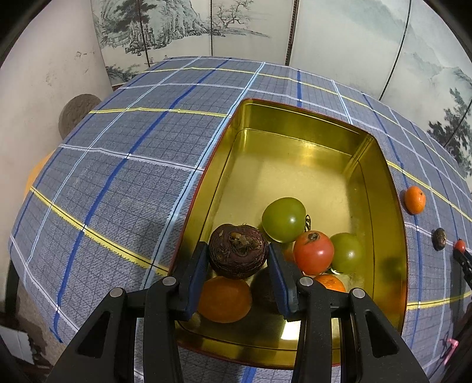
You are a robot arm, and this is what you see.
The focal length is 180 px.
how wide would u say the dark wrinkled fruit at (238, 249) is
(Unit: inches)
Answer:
Probably around 1.4 inches.
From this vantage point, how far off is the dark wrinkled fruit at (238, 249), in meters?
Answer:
0.104 meters, roughly.
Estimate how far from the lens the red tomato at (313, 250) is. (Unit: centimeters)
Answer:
About 11.2 centimeters from the camera.
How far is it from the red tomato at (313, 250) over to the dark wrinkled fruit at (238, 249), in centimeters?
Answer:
That's roughly 5.2 centimeters.
